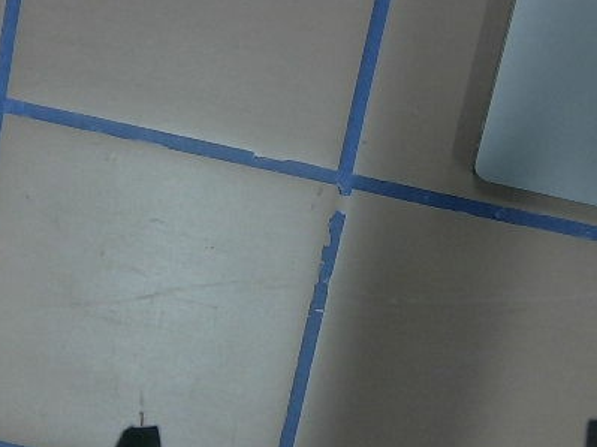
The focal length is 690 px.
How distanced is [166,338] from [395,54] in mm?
249

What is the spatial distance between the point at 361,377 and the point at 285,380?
53 millimetres

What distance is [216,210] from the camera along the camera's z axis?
1.550ft

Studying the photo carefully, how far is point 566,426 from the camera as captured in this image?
0.48 meters

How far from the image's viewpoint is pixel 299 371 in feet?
1.59

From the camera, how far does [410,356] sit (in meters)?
0.48

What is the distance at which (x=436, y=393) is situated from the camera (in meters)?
0.48

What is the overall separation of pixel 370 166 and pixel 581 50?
15.3 centimetres

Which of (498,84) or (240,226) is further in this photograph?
(240,226)

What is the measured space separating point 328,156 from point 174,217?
0.11 m

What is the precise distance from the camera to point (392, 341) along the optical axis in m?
0.48

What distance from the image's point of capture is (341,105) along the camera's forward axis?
45.5 cm

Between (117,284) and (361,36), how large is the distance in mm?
237

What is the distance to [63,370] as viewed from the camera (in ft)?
1.63

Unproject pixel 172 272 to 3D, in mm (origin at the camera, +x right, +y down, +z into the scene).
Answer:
(-86, 34, 481)

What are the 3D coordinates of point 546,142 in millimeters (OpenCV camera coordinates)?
(160, -52, 441)

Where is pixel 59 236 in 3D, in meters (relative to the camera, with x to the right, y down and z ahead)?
(-0.165, 0.009, 0.483)

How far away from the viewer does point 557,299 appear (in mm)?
465

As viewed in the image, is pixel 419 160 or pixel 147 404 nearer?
pixel 419 160

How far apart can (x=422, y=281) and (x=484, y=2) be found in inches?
7.44

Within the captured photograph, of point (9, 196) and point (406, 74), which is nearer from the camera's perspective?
point (406, 74)
